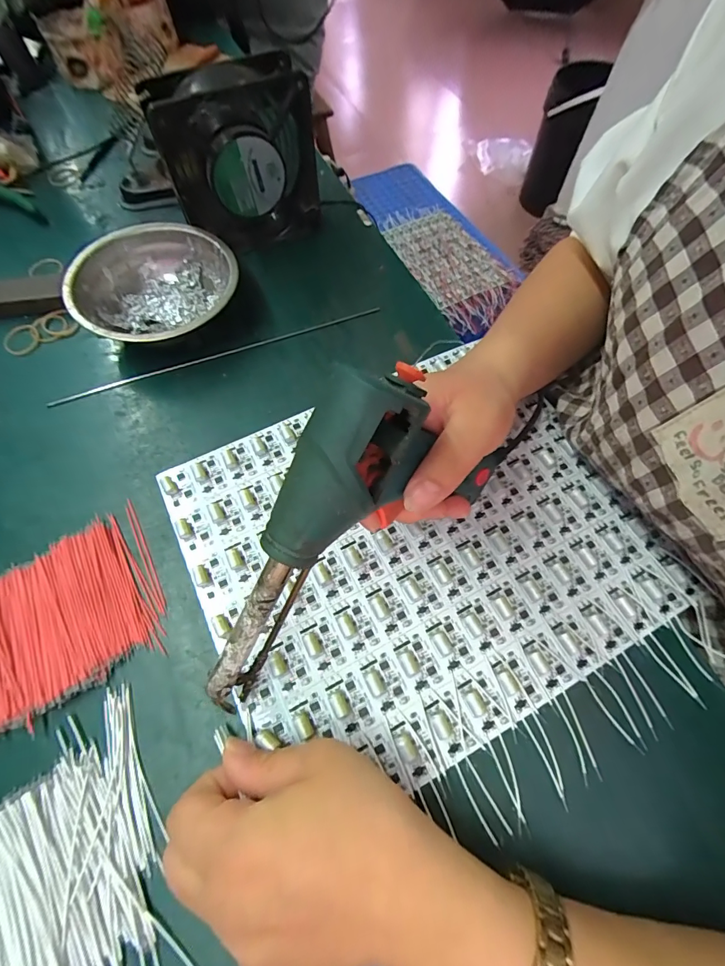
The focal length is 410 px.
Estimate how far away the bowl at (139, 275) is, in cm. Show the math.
Opposite edges: (61, 282), (238, 282)
Physical span ≈ 14.4 cm
Span in the image = 238 − 61 = 177 px
Distance from the camera = focal length × physical span / span in the image = 410 × 14.4 / 177 = 33.4 cm
